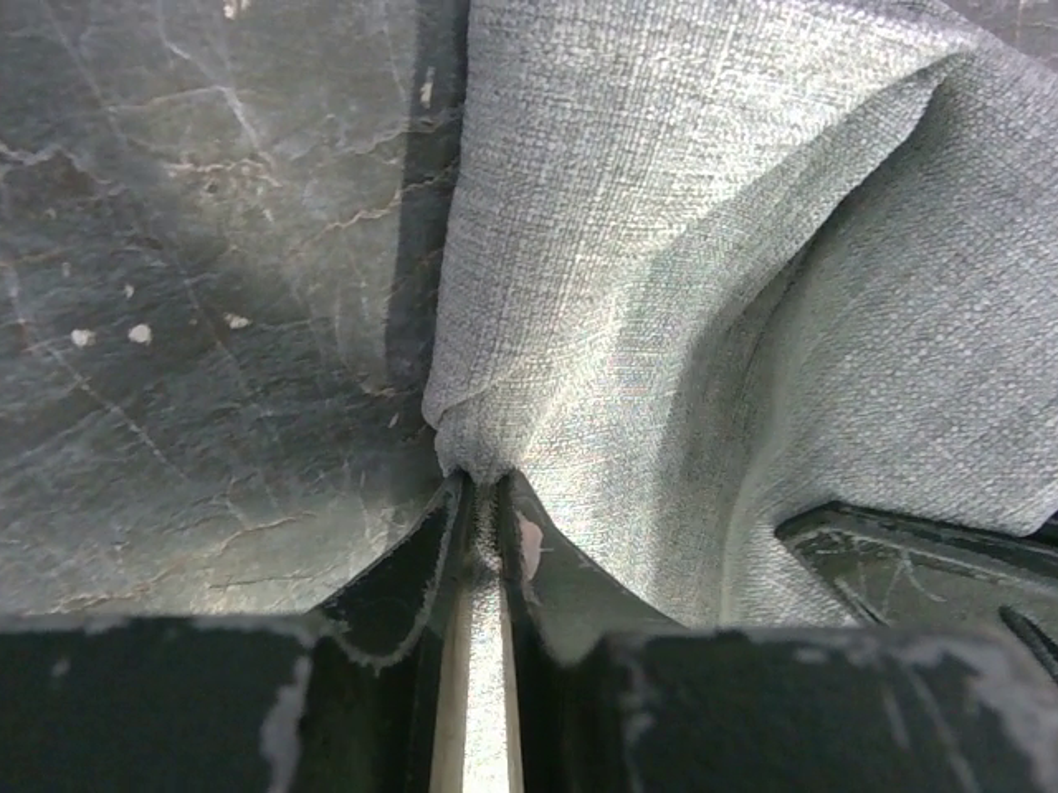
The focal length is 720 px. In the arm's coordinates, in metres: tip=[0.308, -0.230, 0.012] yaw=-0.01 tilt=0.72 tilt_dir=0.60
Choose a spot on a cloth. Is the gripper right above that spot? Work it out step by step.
Cloth: pixel (814, 268)
Going straight down, the gripper lands at: (468, 476)
Offset right in the image ~ 0.059 m
Offset up in the image ~ 0.044 m
Image right, in the arm's axes = (cos(yaw), sin(yaw)) = (cos(-0.01), sin(-0.01)) = (1.000, -0.010)
Image up, in the arm's axes = (-sin(yaw), cos(yaw)) = (0.010, 1.000)
Move = offset right * image right + offset up * image up = 0.059 * (1.000, -0.010) + 0.044 * (0.010, 1.000) = (0.059, 0.043) m
Goal = tip + move = (0.308, -0.230) + (0.059, 0.043) = (0.367, -0.187) m
Length of the move = sqrt(0.059**2 + 0.043**2) = 0.073 m
Lined up (within 0.02 m)? 0.073 >= 0.02, so no
